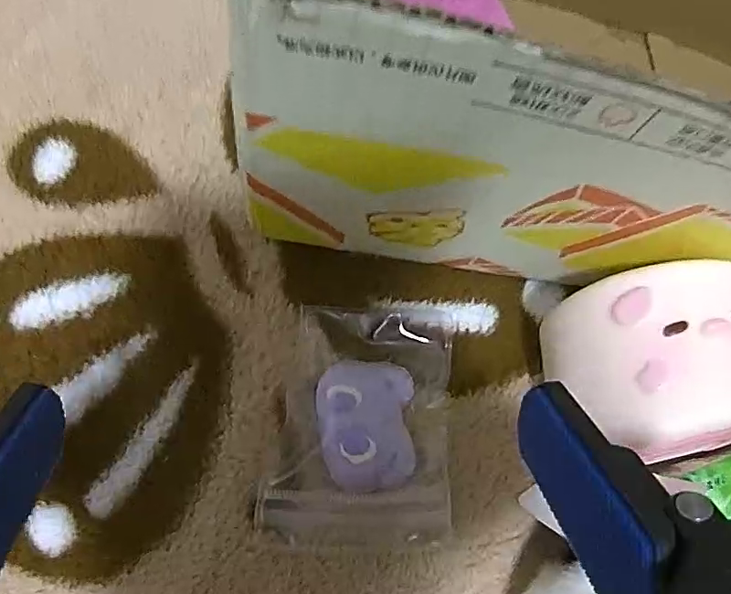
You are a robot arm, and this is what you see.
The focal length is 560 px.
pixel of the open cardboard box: x=483, y=108
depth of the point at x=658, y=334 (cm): 14
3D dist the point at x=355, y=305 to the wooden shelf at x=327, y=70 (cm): no wooden shelf visible
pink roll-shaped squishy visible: yep
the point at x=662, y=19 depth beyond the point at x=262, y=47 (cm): 13
